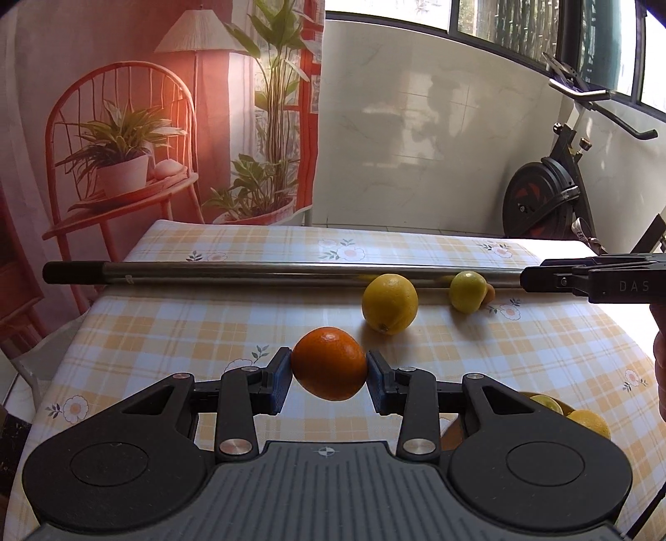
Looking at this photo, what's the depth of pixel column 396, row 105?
1192 mm
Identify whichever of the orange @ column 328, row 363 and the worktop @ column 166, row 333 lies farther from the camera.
the worktop
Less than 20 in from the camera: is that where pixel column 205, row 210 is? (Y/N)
N
